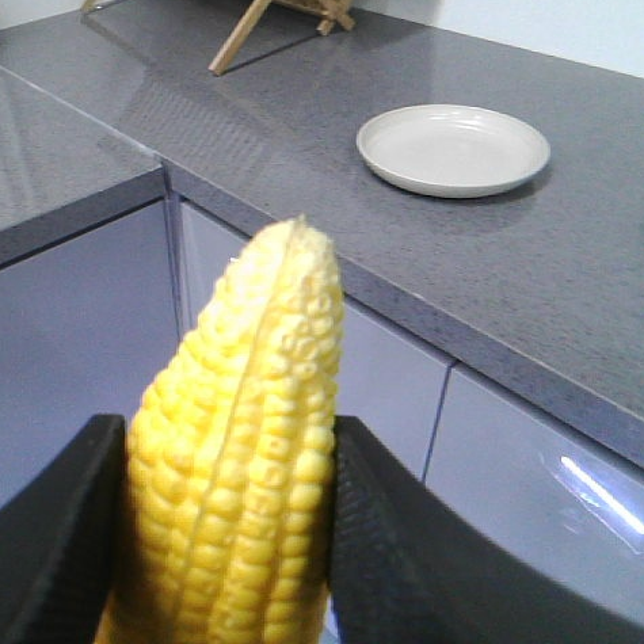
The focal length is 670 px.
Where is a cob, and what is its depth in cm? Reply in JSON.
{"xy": [225, 498], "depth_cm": 9.5}
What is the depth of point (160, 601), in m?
0.10
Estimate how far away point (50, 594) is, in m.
0.07
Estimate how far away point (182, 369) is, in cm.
10.5
